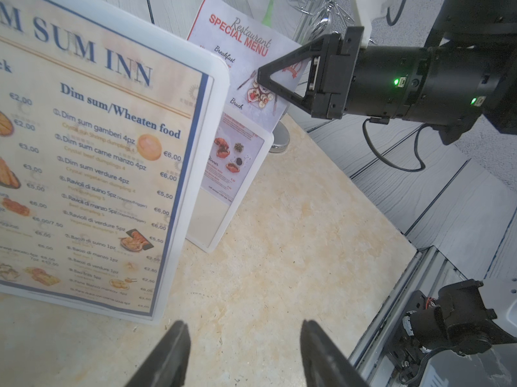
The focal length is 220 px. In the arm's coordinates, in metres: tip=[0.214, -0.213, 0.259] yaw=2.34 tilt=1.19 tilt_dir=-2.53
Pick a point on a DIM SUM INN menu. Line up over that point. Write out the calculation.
DIM SUM INN menu: at (62, 112)
Where the gripper would land: (171, 372)
Offset right in the picture ≈ -0.124 m
Offset up in the picture ≈ 0.122 m
Picture right, in the arm's axes = (cos(yaw), sin(yaw)) = (cos(2.34), sin(2.34)) = (-0.696, 0.718)
Picture up, in the arm's axes = (-sin(yaw), cos(yaw)) = (-0.718, -0.696)
Move = offset right × picture right + offset up × picture up = -0.124 × (-0.696, 0.718) + 0.122 × (-0.718, -0.696) = (-0.001, -0.174) m
Goal = tip + move = (0.214, -0.213) + (-0.001, -0.174) = (0.213, -0.387) m
Distance to move = √((-0.001)² + (-0.174)²) = 0.174 m
Lined up already (within 0.02 m)? 0.174 ≥ 0.02, so no
